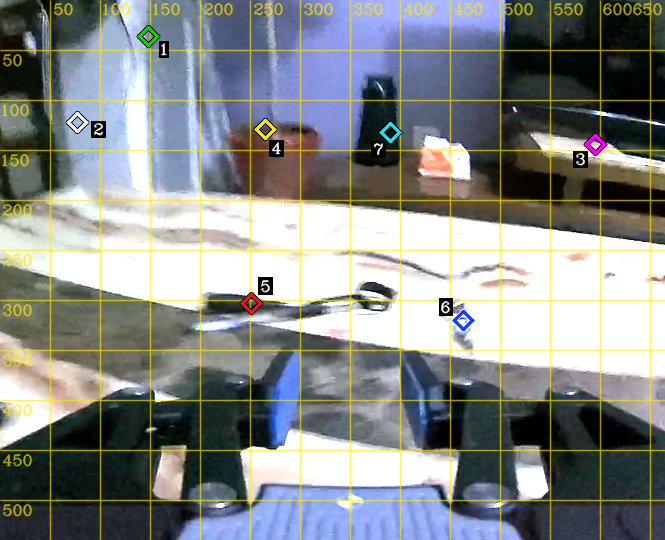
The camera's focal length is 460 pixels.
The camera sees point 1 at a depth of 1160 mm.
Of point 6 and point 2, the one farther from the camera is point 2.
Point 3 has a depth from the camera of 1020 mm.
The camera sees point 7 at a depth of 1251 mm.
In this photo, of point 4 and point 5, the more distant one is point 4.
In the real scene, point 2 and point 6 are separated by 1347 mm, point to point.
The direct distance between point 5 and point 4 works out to 1012 mm.
